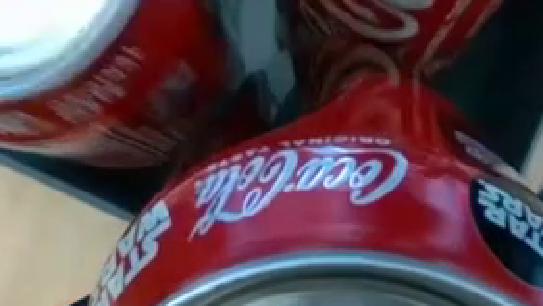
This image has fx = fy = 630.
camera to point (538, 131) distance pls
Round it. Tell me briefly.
Maybe 18 cm.
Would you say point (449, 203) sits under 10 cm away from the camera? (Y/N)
Y.
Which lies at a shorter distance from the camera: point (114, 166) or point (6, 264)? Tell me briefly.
Closer: point (114, 166)
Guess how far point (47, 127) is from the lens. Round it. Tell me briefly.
11 cm, roughly.
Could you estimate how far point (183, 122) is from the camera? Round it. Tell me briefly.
About 14 cm from the camera.
